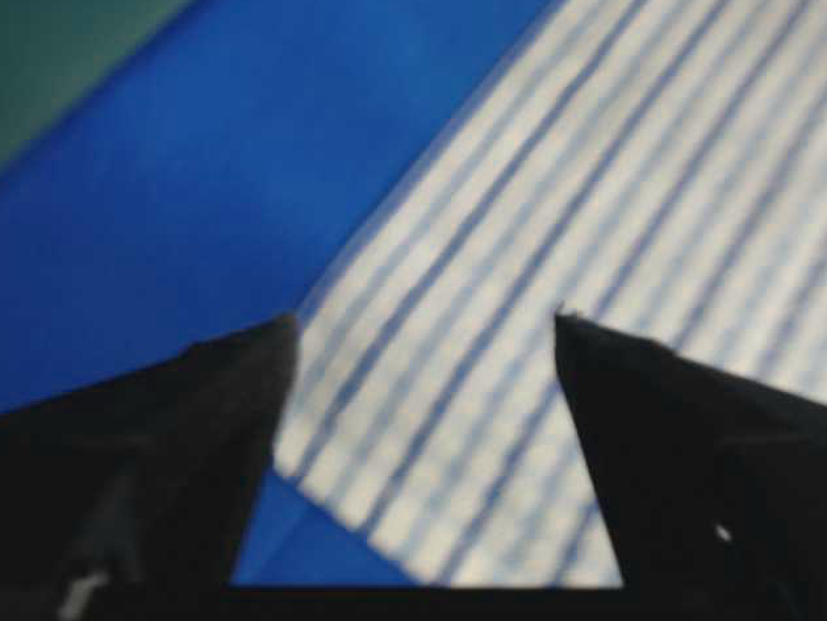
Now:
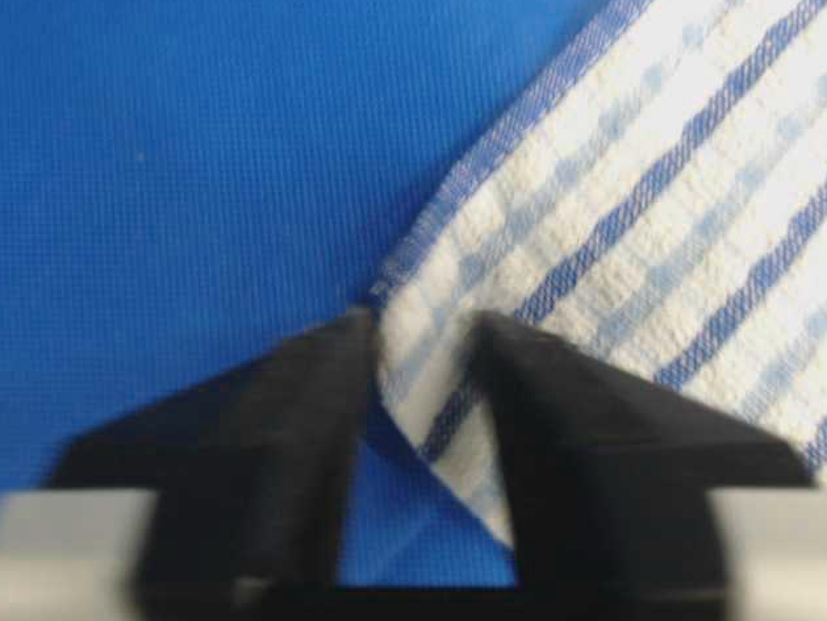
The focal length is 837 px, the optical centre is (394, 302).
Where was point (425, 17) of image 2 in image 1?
[258, 244]
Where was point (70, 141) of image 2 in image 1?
[58, 335]
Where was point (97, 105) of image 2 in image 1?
[73, 313]
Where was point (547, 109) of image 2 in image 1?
[331, 284]
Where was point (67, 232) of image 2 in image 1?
[57, 386]
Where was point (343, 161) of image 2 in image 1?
[217, 326]
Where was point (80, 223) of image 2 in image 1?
[65, 380]
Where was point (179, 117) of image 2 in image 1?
[121, 314]
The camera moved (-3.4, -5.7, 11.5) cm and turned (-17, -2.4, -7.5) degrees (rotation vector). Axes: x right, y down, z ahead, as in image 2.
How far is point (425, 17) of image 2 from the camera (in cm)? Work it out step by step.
Match in image 1: (258, 244)
Lens distortion: small
Without the rotation = (258, 244) rotated by (17, 2.4, 7.5) degrees = (312, -34)
Parallax in x = 312 − 425 = -113 px
Pixels from centre = 312 − 394 = -82 px
Depth = (focal length × move right − pixels from centre × move ahead) ÷ parallax = (837 × (-3.4) − (-82) × 11.5) ÷ (-113) = (-2845.8 − (-943)) ÷ (-113) = -1902.8 ÷ (-113) = 16.8 cm
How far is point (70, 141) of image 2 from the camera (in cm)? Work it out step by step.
Match in image 1: (58, 335)
Lens distortion: small
Without the rotation = (58, 335) rotated by (17, 2.4, 7.5) degrees = (101, 40)
Parallax in y = 40 − 141 = -101 px
Pixels from centre = 40 − 302 = -262 px
Depth = (focal length × move down − pixels from centre × move ahead) ÷ parallax = (837 × (-5.7) − (-262) × 11.5) ÷ (-101) = (-4770.9 − (-3013)) ÷ (-101) = -1757.9 ÷ (-101) = 17.4 cm
